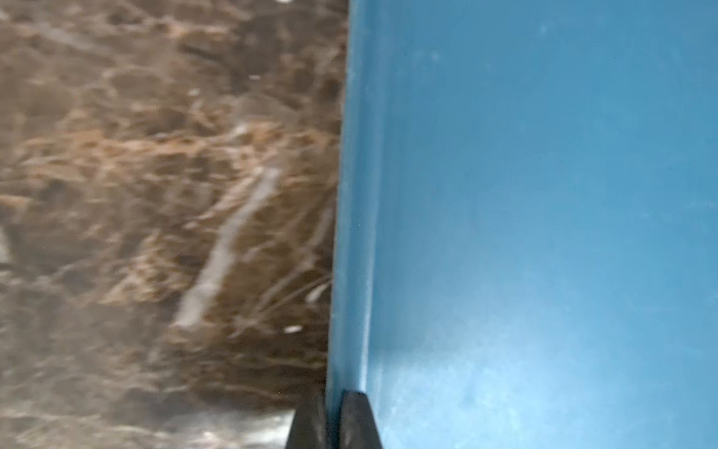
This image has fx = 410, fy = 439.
So how far away from us is the point at (282, 204) in this picture?
(a) 0.088 meters
(b) 0.232 meters
(c) 0.378 meters
(d) 0.143 meters
Answer: (a) 0.088 meters
How far is the point at (660, 298) from where the picture was taken?
(a) 0.157 meters
(b) 0.105 meters
Answer: (b) 0.105 meters
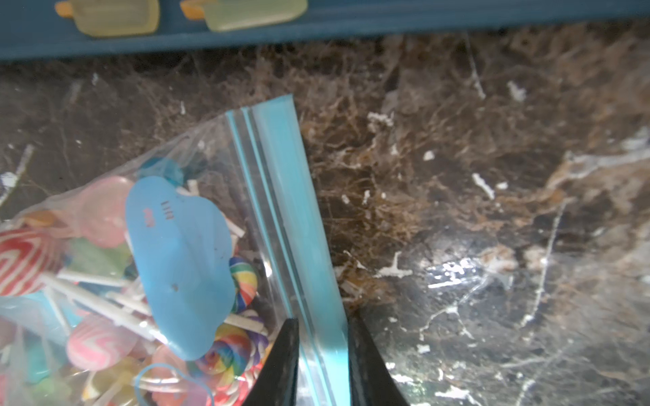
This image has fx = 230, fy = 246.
So how far away from us is the point at (584, 114) in this picture?
(a) 0.037 meters
(b) 0.067 meters
(c) 0.011 meters
(d) 0.020 meters
Answer: (b) 0.067 meters
How far is the point at (156, 55) from where the picture was taken?
(a) 0.048 meters
(b) 0.080 meters
Answer: (b) 0.080 meters
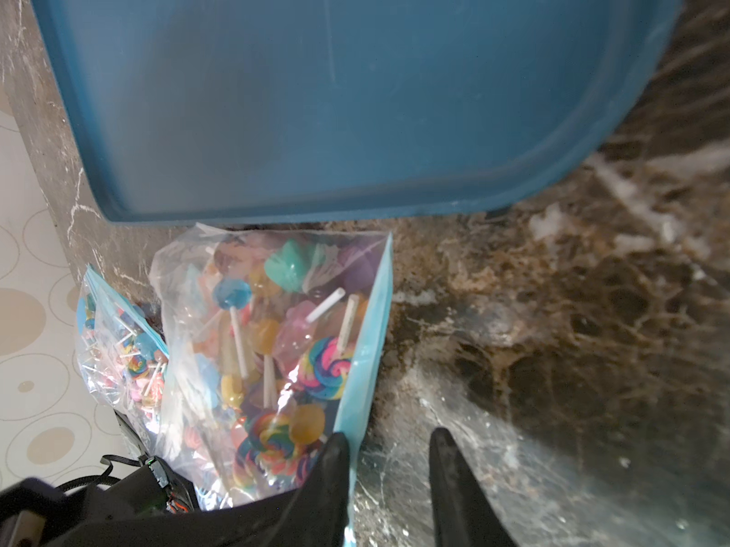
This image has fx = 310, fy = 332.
So how far away from us is the point at (679, 250) in this picture?
(a) 0.108 meters
(b) 0.060 meters
Answer: (b) 0.060 meters
How far is the point at (85, 451) from where the picture was taken?
(a) 0.287 meters
(b) 0.630 meters
(c) 1.384 meters
Answer: (b) 0.630 meters
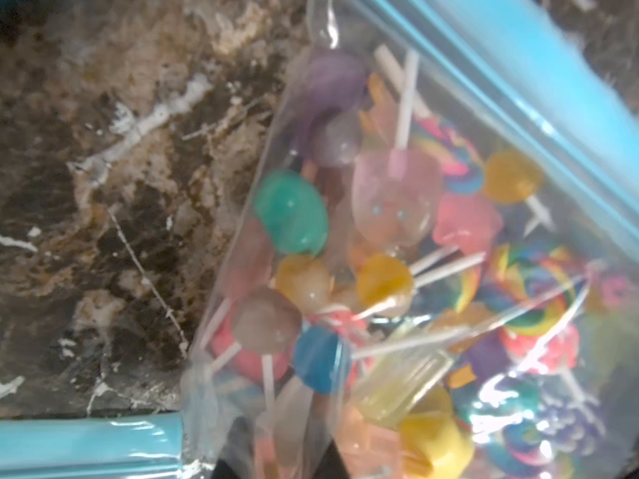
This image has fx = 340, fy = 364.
So how far away from us is the point at (34, 468) in this picture?
(a) 0.192 meters
(b) 0.847 meters
(c) 0.403 meters
(d) 0.091 meters
Answer: (d) 0.091 meters
How far is the point at (287, 36) from where the picture was taken?
(a) 0.090 meters
(b) 0.057 meters
Answer: (a) 0.090 meters
